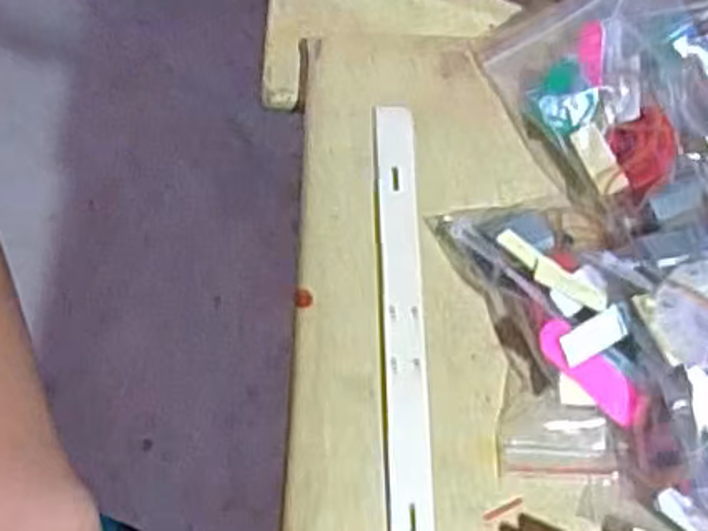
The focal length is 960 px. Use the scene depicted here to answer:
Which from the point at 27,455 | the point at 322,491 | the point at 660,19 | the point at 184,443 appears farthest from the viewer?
the point at 184,443

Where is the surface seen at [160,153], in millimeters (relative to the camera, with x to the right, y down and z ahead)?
(-253, -146, 1221)

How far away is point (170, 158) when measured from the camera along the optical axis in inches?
48.01

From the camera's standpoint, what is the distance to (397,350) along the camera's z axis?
0.367 m

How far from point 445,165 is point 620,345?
0.098m

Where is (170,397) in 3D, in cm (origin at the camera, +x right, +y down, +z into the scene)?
(-21.4, 15.0, 111.5)

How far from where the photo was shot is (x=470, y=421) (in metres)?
0.367

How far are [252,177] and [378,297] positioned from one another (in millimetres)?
850

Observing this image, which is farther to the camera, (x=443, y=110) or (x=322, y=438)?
(x=443, y=110)

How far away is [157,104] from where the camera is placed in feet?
4.105

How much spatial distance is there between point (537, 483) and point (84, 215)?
91.8cm

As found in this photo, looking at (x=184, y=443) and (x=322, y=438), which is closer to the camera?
(x=322, y=438)

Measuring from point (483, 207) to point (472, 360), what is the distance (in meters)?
0.062

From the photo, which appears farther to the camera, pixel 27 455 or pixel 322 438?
pixel 322 438

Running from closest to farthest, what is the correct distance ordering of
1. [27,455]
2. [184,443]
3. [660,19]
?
1. [27,455]
2. [660,19]
3. [184,443]

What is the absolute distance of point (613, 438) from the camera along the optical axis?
1.200 ft

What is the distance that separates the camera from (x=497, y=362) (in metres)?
0.374

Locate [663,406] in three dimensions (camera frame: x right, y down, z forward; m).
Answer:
(0.106, 0.048, 0.352)

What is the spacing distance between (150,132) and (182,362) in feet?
1.033

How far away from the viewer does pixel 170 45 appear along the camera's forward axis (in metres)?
1.278

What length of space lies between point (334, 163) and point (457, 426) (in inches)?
4.51

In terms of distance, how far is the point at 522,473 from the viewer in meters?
0.359

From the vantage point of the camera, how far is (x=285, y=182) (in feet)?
3.922
